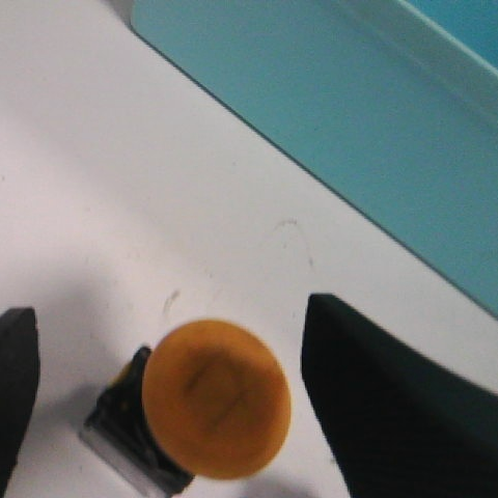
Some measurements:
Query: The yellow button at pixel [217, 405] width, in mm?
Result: 37
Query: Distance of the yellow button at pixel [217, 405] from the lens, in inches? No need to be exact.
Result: 5
